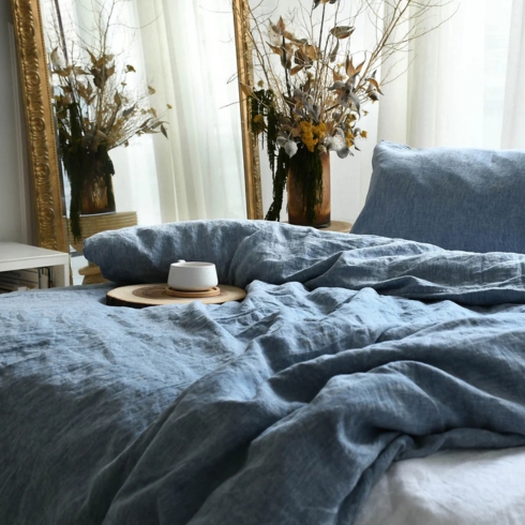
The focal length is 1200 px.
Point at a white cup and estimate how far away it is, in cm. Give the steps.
Position in the image: (192, 275)
Edges: (168, 275), (216, 276)
Size in pixels = sqrt((216 - 168)^2 + (276 - 275)^2) = 48 px
True size ≈ 10.6 cm
Distance from the camera = focal length * true size / size in pixels = 1200 * 10.6 / 48 = 265.0 cm
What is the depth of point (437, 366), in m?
2.01
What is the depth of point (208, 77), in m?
3.80
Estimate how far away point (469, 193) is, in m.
3.00
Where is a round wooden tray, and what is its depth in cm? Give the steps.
Position in the image: (164, 298)
Edges: (106, 296), (245, 295)
Size in pixels = sqrt((245 - 106)^2 + (296 - 295)^2) = 139 px
True size ≈ 30.7 cm
Distance from the camera = focal length * true size / size in pixels = 1200 * 30.7 / 139 = 265.0 cm
